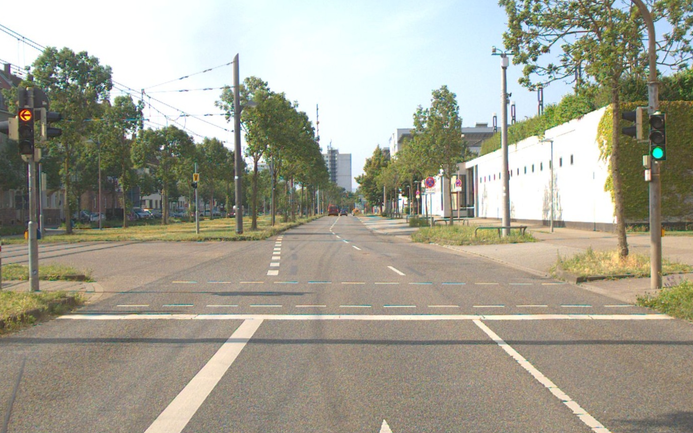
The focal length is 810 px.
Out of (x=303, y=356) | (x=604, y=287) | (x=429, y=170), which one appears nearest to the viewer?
(x=303, y=356)

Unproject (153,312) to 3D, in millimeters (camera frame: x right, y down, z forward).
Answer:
(-2848, 1357, 12110)

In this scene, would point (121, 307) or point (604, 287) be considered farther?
point (604, 287)

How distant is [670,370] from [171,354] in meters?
5.08

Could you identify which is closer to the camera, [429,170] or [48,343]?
[48,343]

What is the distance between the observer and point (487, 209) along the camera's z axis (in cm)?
7307

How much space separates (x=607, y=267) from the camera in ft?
59.4

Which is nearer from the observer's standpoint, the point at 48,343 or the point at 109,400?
the point at 109,400

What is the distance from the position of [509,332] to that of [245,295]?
5.80 metres

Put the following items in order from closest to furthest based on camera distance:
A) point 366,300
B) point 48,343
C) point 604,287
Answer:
1. point 48,343
2. point 366,300
3. point 604,287

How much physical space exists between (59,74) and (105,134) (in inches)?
508

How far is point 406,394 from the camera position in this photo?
685 centimetres

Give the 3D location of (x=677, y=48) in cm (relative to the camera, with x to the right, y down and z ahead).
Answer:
(690, -334, 1687)

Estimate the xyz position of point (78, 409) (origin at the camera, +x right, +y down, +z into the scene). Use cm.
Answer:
(-205, 141, 630)

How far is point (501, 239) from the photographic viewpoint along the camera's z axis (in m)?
33.3

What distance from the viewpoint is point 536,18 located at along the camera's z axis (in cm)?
1738

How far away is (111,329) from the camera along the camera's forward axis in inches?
415

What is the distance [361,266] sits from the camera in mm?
22452

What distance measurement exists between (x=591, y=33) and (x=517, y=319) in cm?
900

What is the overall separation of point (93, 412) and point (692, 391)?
488 centimetres

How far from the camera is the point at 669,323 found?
10981 millimetres

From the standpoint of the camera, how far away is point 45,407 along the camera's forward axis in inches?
252

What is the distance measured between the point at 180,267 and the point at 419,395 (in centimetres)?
1566
